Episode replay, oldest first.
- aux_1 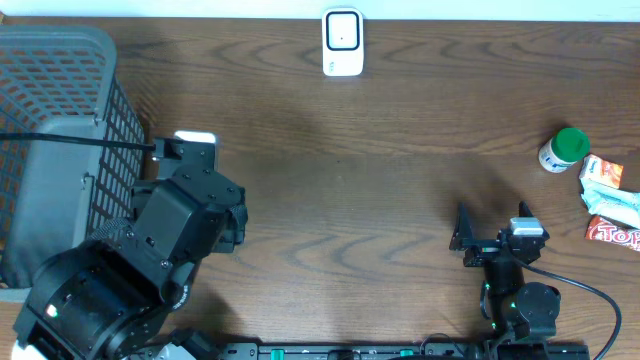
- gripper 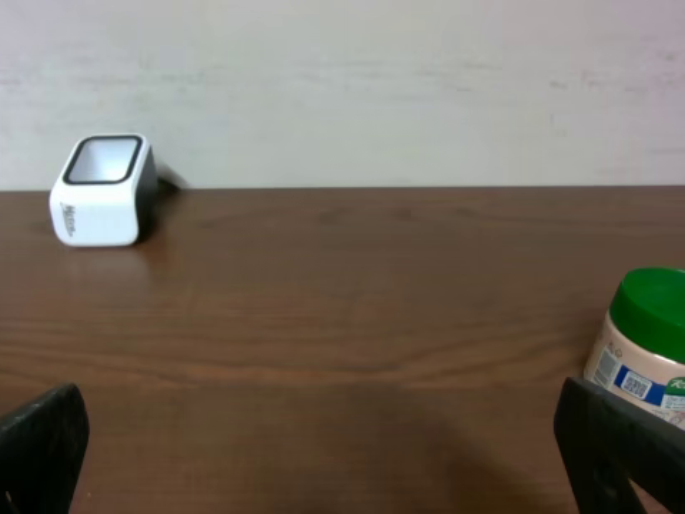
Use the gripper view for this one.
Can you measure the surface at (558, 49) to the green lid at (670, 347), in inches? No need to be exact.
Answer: 15 inches
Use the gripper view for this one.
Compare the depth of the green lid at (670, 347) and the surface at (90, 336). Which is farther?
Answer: The surface at (90, 336)
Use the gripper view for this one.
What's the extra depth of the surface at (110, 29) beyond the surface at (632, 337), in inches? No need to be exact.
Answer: 8 inches
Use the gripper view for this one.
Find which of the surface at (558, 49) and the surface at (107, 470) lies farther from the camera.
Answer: The surface at (558, 49)
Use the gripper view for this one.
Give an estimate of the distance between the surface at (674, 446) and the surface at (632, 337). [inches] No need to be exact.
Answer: 10 inches
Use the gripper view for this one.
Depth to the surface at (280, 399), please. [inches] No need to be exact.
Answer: 12 inches
